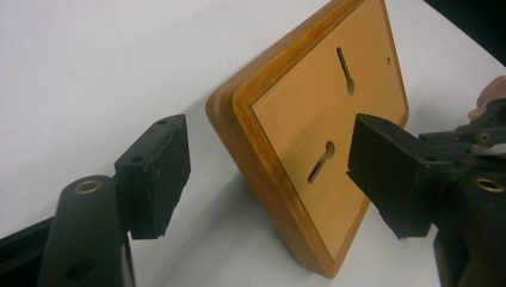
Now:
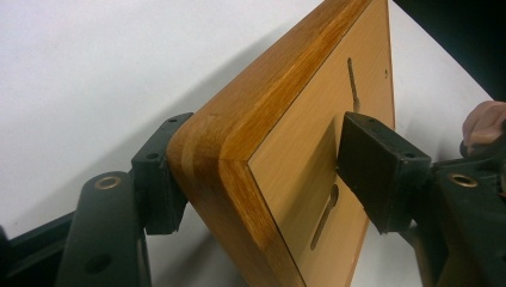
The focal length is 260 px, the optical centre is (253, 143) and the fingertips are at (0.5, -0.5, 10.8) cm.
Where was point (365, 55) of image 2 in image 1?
[359, 45]
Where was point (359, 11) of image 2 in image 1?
[348, 11]
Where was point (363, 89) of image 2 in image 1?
[358, 71]
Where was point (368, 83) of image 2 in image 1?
[364, 67]
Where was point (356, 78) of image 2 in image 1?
[348, 62]
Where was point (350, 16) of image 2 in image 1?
[336, 16]
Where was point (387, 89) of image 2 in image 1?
[391, 74]
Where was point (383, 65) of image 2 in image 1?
[384, 53]
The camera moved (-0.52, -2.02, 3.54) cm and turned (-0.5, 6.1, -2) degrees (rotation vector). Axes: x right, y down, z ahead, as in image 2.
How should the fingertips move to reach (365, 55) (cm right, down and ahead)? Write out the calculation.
In image 1: (359, 45)
Lens distortion: small
Corrected for the turn = (359, 45) rotated by (0.5, -6.1, 2) degrees = (331, 49)
Parallax in x = 331 - 365 = -34 px
Pixels from centre = 331 - 253 = 78 px
Depth = (focal length * move right - pixels from centre * move ahead) / parallax = (260 * (-0.52) - 78 * 3.54) / (-34) = (-135.2 - 276.12) / (-34) = -411.32 / (-34) = 12.1 cm
Right of the camera = (x - centre x) * depth / focal length = (365 - 253) * 12.1 / 260 = 5.2 cm
Down from the camera = (y - centre y) * depth / focal length = (55 - 143) * 12.1 / 260 = -4.1 cm
From the fingertips = (right, down, depth) - fingertips = (5.2, -4.1, 12.1) - (0.5, -0.5, 10.8) = (4.7, -3.6, 1.3) cm
If I closed now, would that point be between the fingertips? no
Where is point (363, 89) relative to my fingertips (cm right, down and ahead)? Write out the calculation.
In image 1: (358, 71)
Lens distortion: small
Corrected for the turn = (358, 71) rotated by (0.5, -6.1, 2) degrees = (330, 74)
Parallax in x = 330 - 363 = -33 px
Pixels from centre = 330 - 253 = 77 px
Depth = (focal length * move right - pixels from centre * move ahead) / parallax = (260 * (-0.52) - 77 * 3.54) / (-33) = (-135.2 - 272.58) / (-33) = -407.78 / (-33) = 12.4 cm
Right of the camera = (x - centre x) * depth / focal length = (363 - 253) * 12.4 / 260 = 5.2 cm
Down from the camera = (y - centre y) * depth / focal length = (89 - 143) * 12.4 / 260 = -2.6 cm
From the fingertips = (right, down, depth) - fingertips = (5.2, -2.6, 12.4) - (0.5, -0.5, 10.8) = (4.7, -2.1, 1.6) cm
If I closed now, would that point be between the fingertips? no
